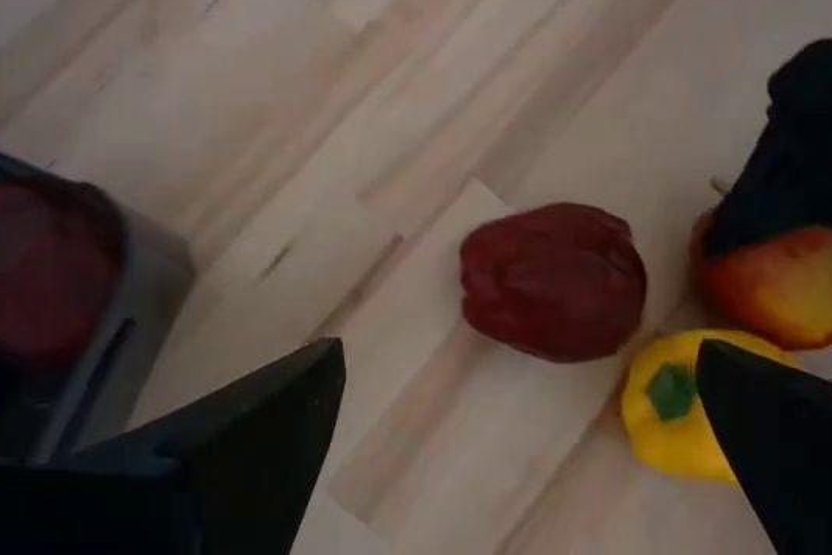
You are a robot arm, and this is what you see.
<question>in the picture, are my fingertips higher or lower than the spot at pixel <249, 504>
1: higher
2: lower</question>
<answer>1</answer>
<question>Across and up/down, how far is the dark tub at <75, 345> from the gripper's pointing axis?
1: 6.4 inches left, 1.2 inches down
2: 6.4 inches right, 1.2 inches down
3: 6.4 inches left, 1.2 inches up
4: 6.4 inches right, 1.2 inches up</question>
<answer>1</answer>
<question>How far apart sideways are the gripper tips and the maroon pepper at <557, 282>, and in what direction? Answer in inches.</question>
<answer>0.8 inches right</answer>
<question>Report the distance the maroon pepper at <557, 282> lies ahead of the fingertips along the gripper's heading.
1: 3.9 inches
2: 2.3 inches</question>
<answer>1</answer>
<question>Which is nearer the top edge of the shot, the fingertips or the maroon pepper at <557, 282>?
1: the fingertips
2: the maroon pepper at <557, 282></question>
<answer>2</answer>
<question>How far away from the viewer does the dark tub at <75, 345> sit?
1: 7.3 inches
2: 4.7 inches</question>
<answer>1</answer>
